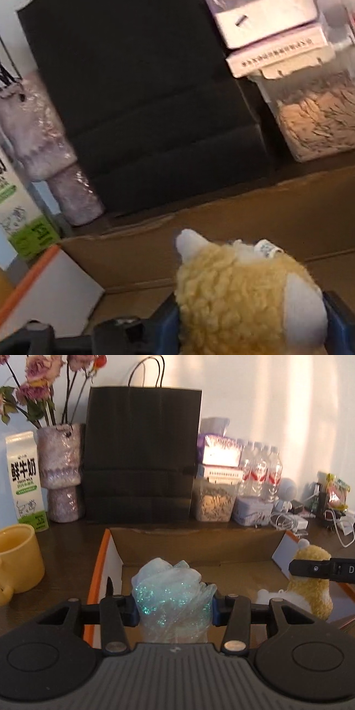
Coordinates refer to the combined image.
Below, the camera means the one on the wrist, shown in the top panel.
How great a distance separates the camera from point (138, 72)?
478 mm

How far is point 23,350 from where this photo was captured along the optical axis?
82 mm

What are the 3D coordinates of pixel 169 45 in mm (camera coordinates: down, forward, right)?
(-147, 447, -13)

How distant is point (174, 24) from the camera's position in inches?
16.98

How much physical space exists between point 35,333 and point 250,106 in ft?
1.295

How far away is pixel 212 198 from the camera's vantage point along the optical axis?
492 millimetres

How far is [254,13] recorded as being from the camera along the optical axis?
1.234 feet

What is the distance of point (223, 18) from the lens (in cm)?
38.7

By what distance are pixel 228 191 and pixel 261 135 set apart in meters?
0.080

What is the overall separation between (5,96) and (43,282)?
0.305 m

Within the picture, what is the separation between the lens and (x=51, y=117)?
56.7cm

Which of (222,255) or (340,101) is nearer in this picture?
(222,255)

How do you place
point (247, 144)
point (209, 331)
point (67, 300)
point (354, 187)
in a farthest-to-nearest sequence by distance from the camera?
point (247, 144) → point (67, 300) → point (354, 187) → point (209, 331)

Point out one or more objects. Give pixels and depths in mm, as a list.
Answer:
- box [308,210]: 276 mm

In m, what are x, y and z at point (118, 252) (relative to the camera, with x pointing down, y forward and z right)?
(0.067, 0.364, -0.054)

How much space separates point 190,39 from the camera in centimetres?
43.2

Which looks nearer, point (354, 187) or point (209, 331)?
point (209, 331)

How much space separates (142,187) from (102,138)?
8.6 cm
